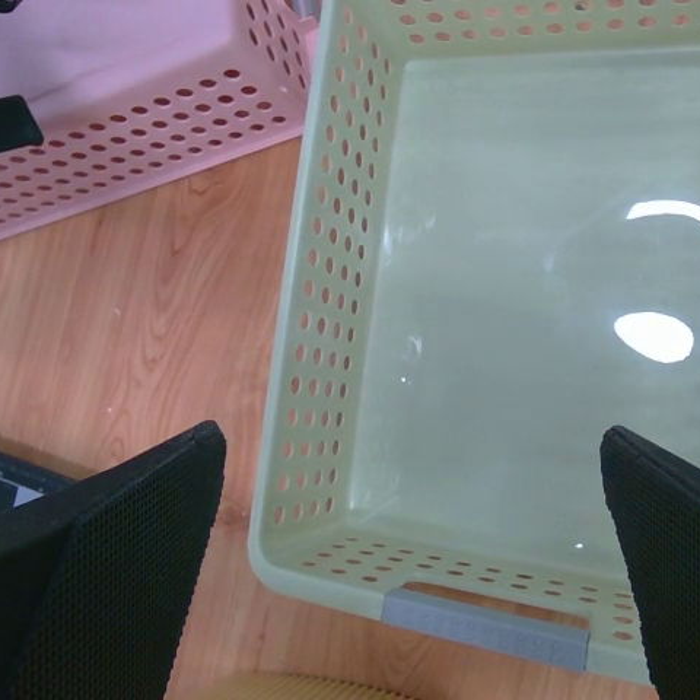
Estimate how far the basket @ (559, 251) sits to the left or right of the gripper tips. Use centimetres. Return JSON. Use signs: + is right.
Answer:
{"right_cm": 7.3}
